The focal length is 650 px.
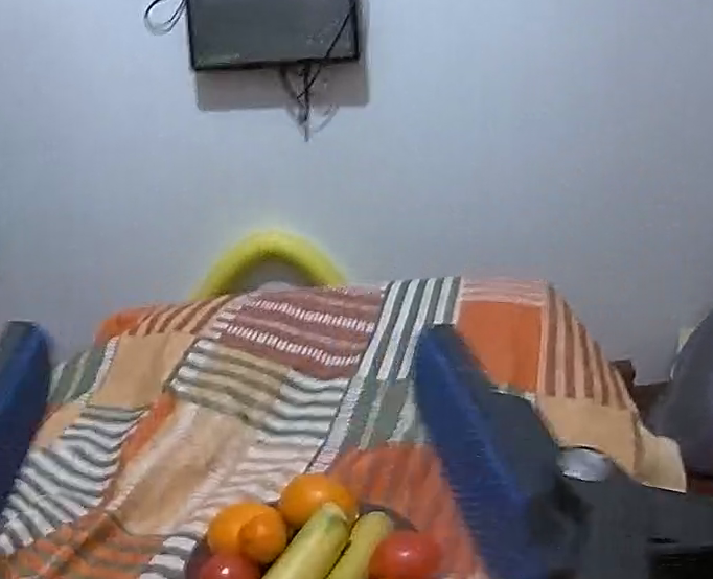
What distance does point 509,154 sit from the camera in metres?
1.481

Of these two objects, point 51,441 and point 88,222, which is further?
point 88,222

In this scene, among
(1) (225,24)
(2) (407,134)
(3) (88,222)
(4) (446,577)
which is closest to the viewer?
(4) (446,577)

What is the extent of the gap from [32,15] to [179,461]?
4.406 ft

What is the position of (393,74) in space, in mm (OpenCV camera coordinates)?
(95, -487, 1431)

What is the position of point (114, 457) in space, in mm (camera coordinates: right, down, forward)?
(-253, 190, 654)

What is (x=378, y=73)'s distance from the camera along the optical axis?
143.1 centimetres

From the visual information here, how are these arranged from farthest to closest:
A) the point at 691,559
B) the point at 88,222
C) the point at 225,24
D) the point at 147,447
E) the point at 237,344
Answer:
the point at 88,222
the point at 225,24
the point at 237,344
the point at 147,447
the point at 691,559

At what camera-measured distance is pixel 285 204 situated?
1.551 metres

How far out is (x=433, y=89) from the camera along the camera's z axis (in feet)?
4.717

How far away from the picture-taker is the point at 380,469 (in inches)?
24.39

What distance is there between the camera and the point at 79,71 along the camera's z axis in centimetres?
145.6

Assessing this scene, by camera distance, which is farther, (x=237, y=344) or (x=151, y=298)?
(x=151, y=298)

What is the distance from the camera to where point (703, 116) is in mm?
1421

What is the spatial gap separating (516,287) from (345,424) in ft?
1.164

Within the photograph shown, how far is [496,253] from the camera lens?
5.146 ft

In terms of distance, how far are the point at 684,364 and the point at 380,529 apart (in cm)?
127.4

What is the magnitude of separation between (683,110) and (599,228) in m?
0.363

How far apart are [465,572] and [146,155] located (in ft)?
4.373

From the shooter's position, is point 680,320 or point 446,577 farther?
point 680,320

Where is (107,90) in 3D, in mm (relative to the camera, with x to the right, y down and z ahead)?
(-616, -491, 1470)

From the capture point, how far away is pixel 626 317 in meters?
1.612

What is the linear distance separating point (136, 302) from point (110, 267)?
0.119m
